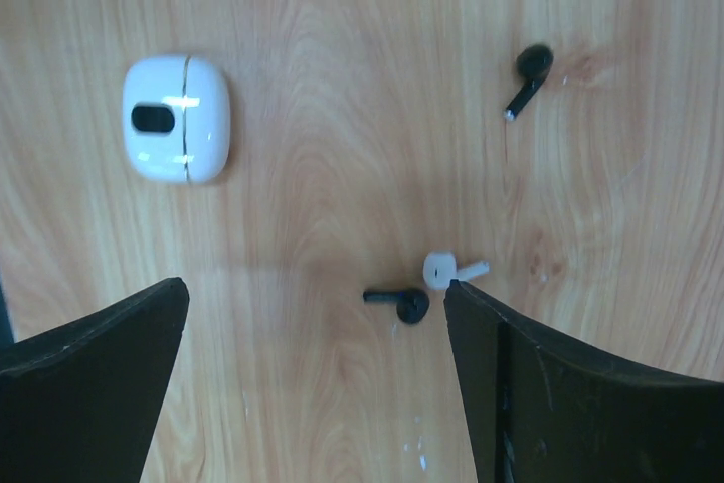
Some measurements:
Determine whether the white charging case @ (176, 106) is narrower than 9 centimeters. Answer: Yes.
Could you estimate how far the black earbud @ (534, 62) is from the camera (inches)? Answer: Around 7.2 inches.
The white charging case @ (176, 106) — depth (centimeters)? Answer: Around 17.6 centimeters.
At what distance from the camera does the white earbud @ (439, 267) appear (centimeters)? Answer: Around 20.4 centimeters.
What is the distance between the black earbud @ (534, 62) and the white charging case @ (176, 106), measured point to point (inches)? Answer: Around 6.0 inches.
